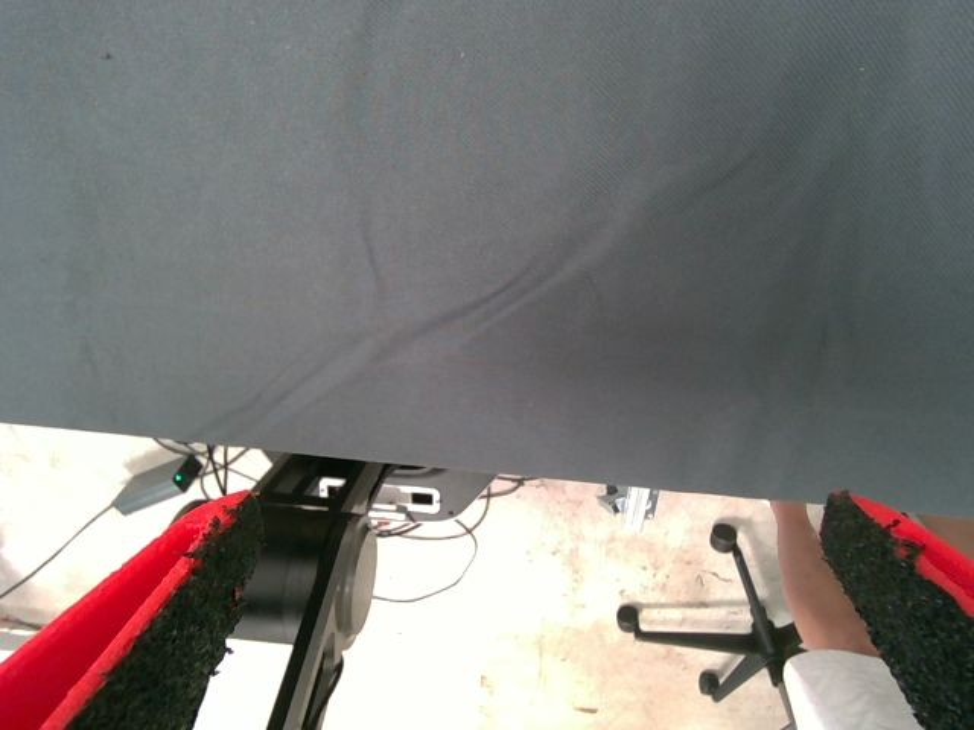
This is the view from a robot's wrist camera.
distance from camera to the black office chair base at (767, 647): 52.7 inches
